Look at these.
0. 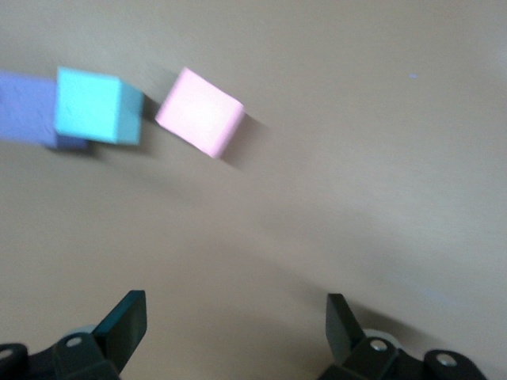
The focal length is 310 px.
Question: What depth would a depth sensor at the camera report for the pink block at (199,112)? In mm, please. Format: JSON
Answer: {"answer_mm": 298}

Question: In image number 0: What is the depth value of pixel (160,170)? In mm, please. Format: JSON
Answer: {"answer_mm": 363}

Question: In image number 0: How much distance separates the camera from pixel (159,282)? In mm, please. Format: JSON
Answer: {"answer_mm": 382}

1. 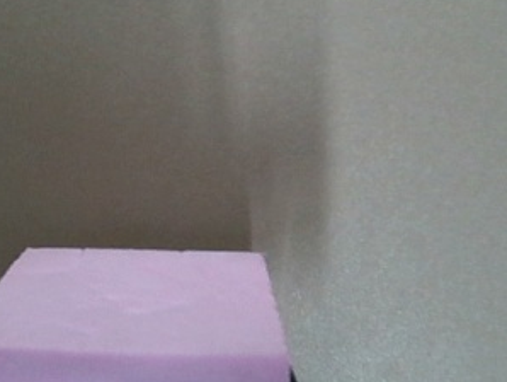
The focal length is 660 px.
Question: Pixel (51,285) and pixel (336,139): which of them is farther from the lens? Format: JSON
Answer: {"answer": "pixel (336,139)"}

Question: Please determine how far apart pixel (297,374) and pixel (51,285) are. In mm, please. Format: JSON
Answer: {"answer_mm": 83}

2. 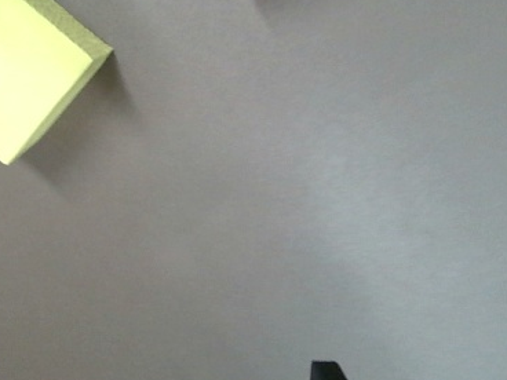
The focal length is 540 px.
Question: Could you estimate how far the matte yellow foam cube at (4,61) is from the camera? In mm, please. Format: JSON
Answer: {"answer_mm": 215}

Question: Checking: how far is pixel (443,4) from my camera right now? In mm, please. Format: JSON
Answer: {"answer_mm": 292}

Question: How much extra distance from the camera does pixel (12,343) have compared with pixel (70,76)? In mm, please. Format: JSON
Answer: {"answer_mm": 98}

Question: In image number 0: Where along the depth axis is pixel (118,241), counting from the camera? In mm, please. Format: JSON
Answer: {"answer_mm": 374}

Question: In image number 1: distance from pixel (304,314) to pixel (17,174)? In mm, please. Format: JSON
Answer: {"answer_mm": 92}

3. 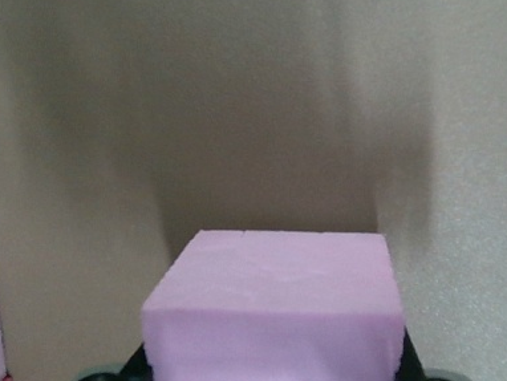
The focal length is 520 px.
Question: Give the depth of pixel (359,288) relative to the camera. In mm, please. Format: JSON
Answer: {"answer_mm": 132}

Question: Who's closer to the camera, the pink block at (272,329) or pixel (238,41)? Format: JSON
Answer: {"answer": "pink block at (272,329)"}

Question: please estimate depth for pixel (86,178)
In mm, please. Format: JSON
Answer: {"answer_mm": 197}

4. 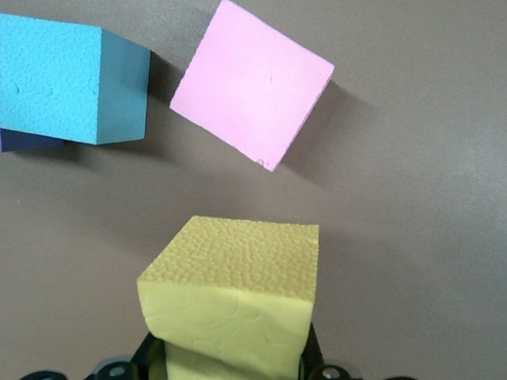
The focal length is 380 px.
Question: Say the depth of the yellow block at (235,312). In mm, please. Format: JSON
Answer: {"answer_mm": 123}

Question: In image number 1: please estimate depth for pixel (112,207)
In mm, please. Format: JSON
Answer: {"answer_mm": 186}

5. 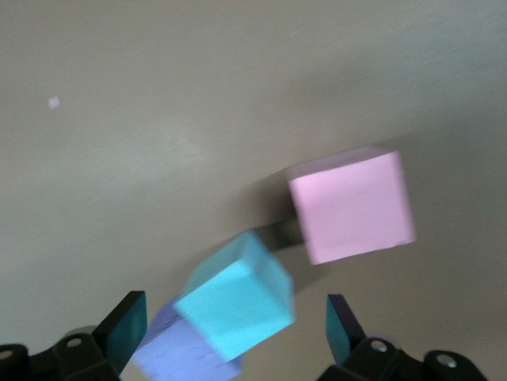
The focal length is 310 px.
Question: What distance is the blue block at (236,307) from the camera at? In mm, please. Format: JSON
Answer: {"answer_mm": 212}

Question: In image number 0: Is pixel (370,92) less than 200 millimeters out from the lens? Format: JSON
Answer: {"answer": false}

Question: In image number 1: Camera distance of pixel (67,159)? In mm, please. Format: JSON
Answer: {"answer_mm": 183}

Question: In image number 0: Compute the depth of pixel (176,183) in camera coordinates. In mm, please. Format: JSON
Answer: {"answer_mm": 366}

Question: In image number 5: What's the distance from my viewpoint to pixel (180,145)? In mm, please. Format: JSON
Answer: {"answer_mm": 251}

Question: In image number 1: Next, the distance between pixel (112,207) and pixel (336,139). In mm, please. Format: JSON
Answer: {"answer_mm": 65}

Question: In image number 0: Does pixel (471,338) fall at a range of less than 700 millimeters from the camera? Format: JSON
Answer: {"answer": true}

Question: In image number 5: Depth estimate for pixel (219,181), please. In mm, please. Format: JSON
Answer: {"answer_mm": 255}

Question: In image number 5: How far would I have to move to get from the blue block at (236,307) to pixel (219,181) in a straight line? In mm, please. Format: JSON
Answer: {"answer_mm": 100}

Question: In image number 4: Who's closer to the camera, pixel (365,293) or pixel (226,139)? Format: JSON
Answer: {"answer": "pixel (226,139)"}

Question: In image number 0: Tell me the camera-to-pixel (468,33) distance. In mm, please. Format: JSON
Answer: {"answer_mm": 350}

